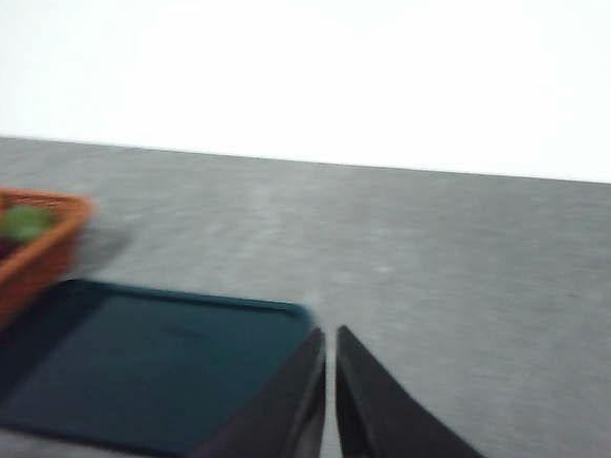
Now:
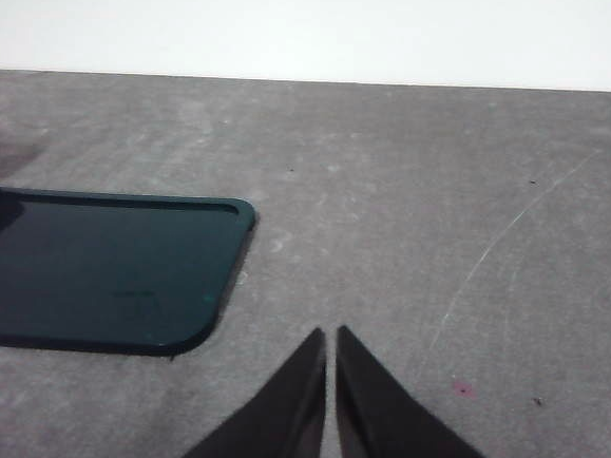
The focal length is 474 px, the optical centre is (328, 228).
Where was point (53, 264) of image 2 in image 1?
[147, 364]
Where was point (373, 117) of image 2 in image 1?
[422, 210]
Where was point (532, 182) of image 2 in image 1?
[571, 295]
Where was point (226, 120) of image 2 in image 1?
[290, 210]
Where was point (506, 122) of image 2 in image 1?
[550, 222]
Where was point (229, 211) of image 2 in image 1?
[288, 316]
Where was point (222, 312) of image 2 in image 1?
hidden
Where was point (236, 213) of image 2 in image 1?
[294, 319]
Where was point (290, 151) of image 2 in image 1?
[346, 248]
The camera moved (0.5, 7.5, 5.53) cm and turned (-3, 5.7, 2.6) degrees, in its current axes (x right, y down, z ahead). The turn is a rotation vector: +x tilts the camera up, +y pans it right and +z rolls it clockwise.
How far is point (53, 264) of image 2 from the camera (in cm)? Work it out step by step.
In image 1: (147, 364)
Lens distortion: small
Without the rotation = (147, 364) rotated by (3, -5.7, -2.6) degrees = (100, 352)
Shift in y = 352 - 264 = 88 px
Pixels from centre = 352 - 228 = 124 px
Depth = (focal length · move down - pixels from centre · move ahead) / shift = (474 · 7.5 - 124 · 5.53) / 88 = (3555 - 685.72) / 88 = 2869.28 / 88 = 32.6 cm
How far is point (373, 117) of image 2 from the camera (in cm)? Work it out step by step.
In image 1: (422, 210)
Lens distortion: small
Without the rotation = (422, 210) rotated by (3, -5.7, -2.6) degrees = (373, 182)
Shift in y = 182 - 117 = 65 px
Pixels from centre = 182 - 228 = -46 px
Depth = (focal length · move down - pixels from centre · move ahead) / shift = (474 · 7.5 - (-46) · 5.53) / 65 = (3555 - (-254.38)) / 65 = 3809.38 / 65 = 58.6 cm
